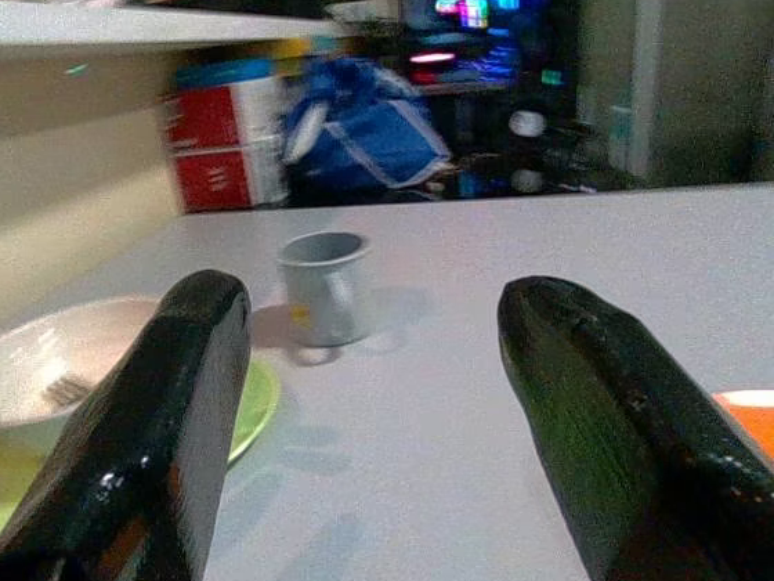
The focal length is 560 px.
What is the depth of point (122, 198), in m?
0.860
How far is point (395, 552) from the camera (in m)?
0.267
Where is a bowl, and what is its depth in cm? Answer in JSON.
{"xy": [55, 368], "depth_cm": 40.4}
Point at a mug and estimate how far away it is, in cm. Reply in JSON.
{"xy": [325, 287], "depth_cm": 43.5}
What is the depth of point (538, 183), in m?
1.089
